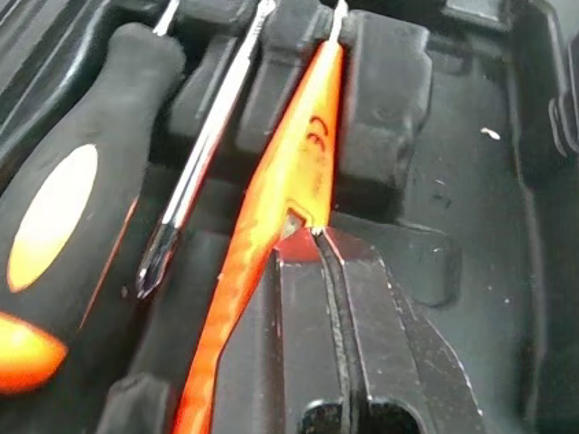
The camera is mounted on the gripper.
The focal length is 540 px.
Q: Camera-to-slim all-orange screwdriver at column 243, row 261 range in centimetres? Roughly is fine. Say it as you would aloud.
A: Nine centimetres.
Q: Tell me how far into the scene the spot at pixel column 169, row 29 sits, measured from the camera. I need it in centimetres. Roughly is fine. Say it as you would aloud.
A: Thirteen centimetres.
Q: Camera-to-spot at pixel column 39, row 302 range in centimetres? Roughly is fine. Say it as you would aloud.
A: Nine centimetres.
